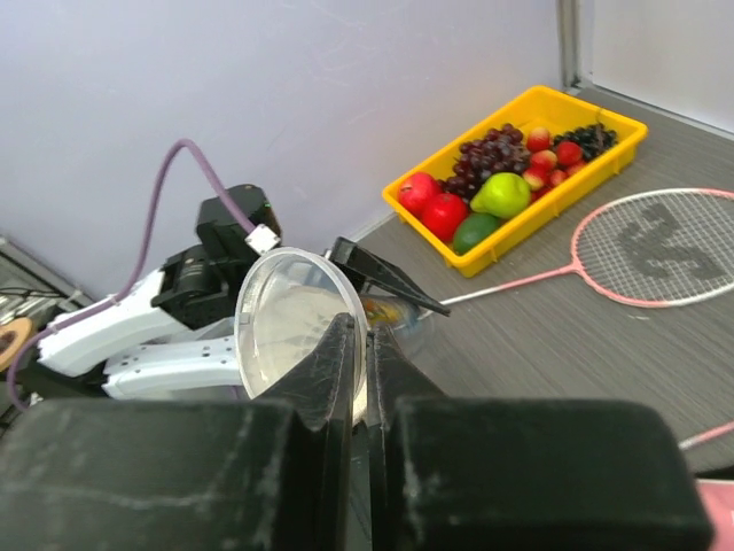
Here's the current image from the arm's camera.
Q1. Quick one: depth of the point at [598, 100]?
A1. around 86.1 cm

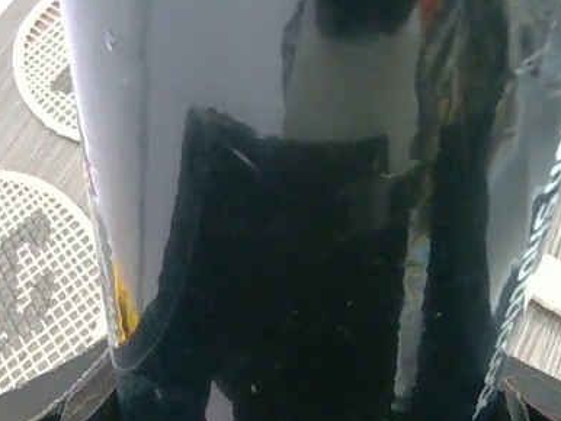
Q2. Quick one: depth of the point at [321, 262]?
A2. around 6.1 cm

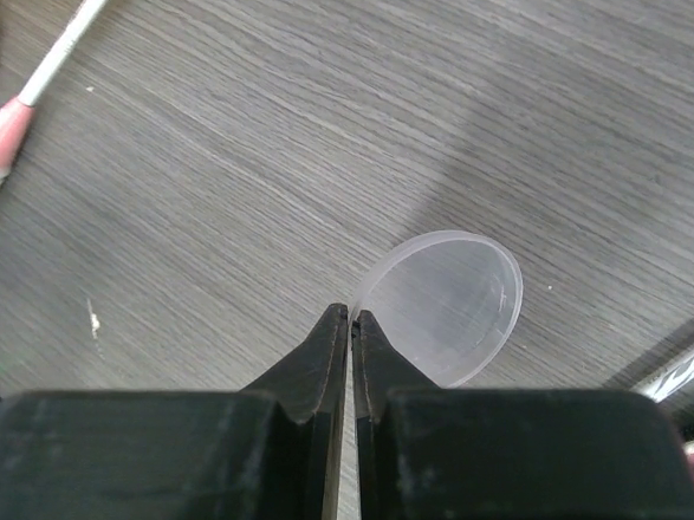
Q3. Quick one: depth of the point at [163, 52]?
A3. around 22.0 cm

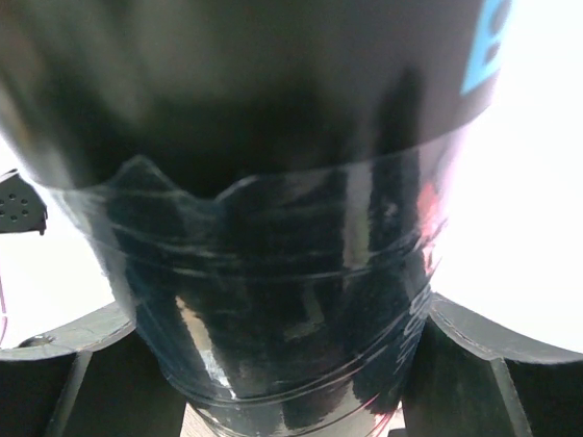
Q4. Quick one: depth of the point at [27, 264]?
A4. around 59.2 cm

